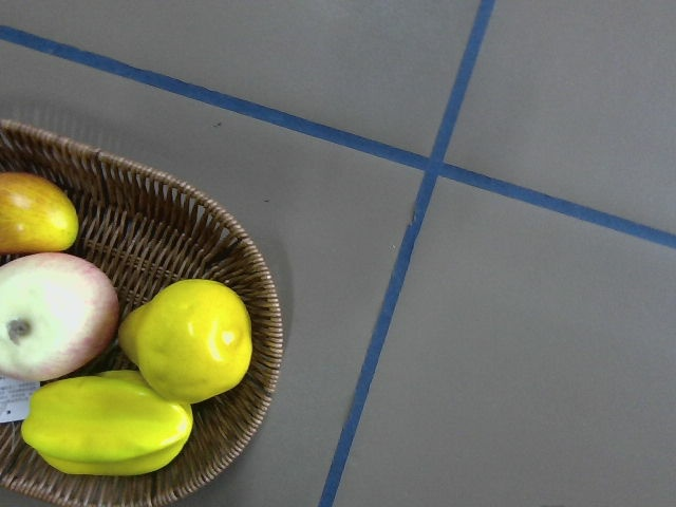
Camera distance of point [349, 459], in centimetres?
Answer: roughly 37.0 cm
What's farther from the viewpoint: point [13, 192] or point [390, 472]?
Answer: point [390, 472]
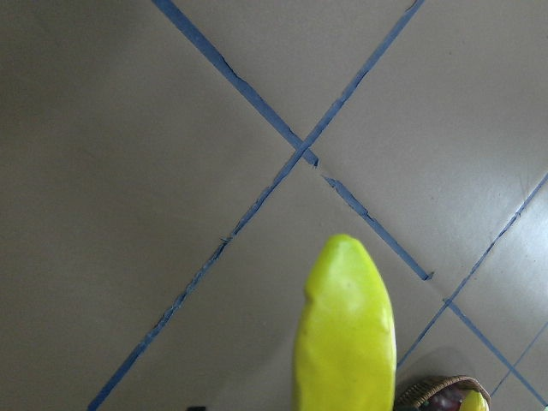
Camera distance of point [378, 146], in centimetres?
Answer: roughly 41.9 cm
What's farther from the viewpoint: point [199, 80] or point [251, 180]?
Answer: point [251, 180]
